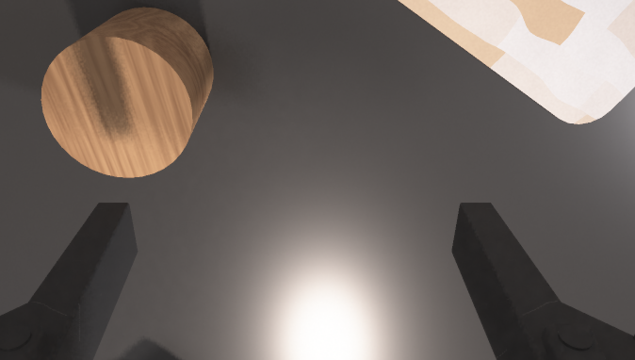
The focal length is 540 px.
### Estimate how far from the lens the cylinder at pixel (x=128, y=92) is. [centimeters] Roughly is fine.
12 centimeters

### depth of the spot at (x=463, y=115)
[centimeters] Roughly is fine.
16 centimeters

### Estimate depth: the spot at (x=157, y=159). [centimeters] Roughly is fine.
13 centimeters

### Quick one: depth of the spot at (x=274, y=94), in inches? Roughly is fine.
6 inches

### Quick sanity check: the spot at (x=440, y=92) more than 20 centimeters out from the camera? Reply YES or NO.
NO

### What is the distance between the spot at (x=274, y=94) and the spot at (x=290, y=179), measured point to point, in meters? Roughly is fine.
0.03 meters

